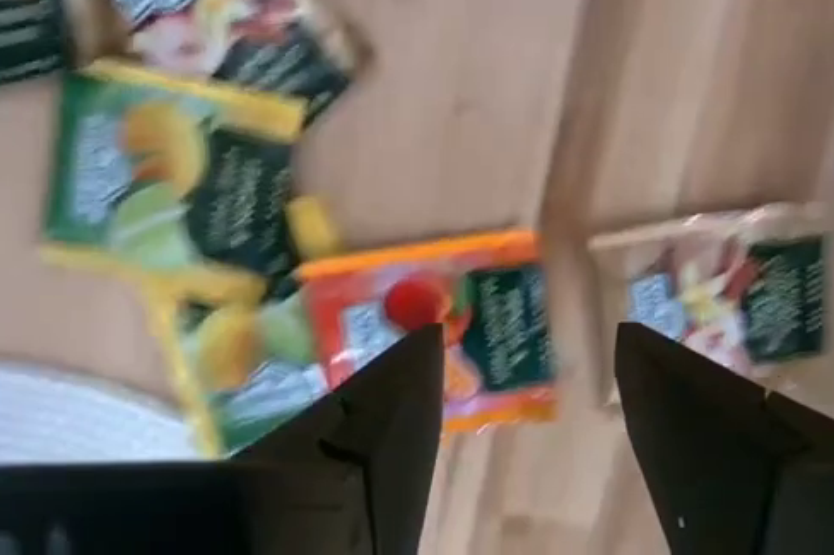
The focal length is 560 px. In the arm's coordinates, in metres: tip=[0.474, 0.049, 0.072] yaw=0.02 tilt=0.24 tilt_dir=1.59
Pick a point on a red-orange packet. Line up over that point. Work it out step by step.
Red-orange packet: pixel (463, 282)
Spot straight below the gripper: (521, 277)
Error right in the image: about -0.019 m
Error up in the image: about -0.001 m
Image right, in the arm's axes = (cos(yaw), sin(yaw)) = (cos(0.02), sin(0.02)) = (1.000, 0.020)
Image up, in the arm's axes = (-sin(yaw), cos(yaw)) = (-0.020, 1.000)
Move = error right * image right + error up * image up = -0.019 * (1.000, 0.020) + (-0.001) * (-0.020, 1.000) = (-0.019, -0.001) m
Goal = tip + move = (0.474, 0.049) + (-0.019, -0.001) = (0.455, 0.048) m
Distance to move = sqrt((-0.019)^2 + (-0.001)^2) = 0.019 m
Lined up before the move (within 0.02 m)? 0.019 < 0.02, so yes
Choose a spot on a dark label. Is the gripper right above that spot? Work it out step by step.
Dark label: pixel (505, 342)
Spot straight below the gripper: (521, 277)
Error right in the image: about -0.005 m
Error up in the image: about -0.021 m
Image right, in the arm's axes = (cos(yaw), sin(yaw)) = (cos(0.02), sin(0.02)) = (1.000, 0.020)
Image up, in the arm's axes = (-sin(yaw), cos(yaw)) = (-0.020, 1.000)
Move = error right * image right + error up * image up = -0.005 * (1.000, 0.020) + (-0.021) * (-0.020, 1.000) = (-0.005, -0.021) m
Goal = tip + move = (0.474, 0.049) + (-0.005, -0.021) = (0.469, 0.028) m
Distance to move = sqrt((-0.005)^2 + (-0.021)^2) = 0.022 m
Lined up (within 0.02 m)? 0.022 >= 0.02, so no
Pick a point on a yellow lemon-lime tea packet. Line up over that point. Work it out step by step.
Yellow lemon-lime tea packet: pixel (171, 164)
Spot straight below the gripper: (521, 277)
Error right in the image: about -0.105 m
Error up in the image: about 0.036 m
Image right, in the arm's axes = (cos(yaw), sin(yaw)) = (cos(0.02), sin(0.02)) = (1.000, 0.020)
Image up, in the arm's axes = (-sin(yaw), cos(yaw)) = (-0.020, 1.000)
Move = error right * image right + error up * image up = -0.105 * (1.000, 0.020) + 0.036 * (-0.020, 1.000) = (-0.106, 0.034) m
Goal = tip + move = (0.474, 0.049) + (-0.106, 0.034) = (0.368, 0.083) m
Distance to move = sqrt((-0.106)^2 + 0.034^2) = 0.111 m
Lined up before the move (within 0.02 m)? 0.111 >= 0.02, so no
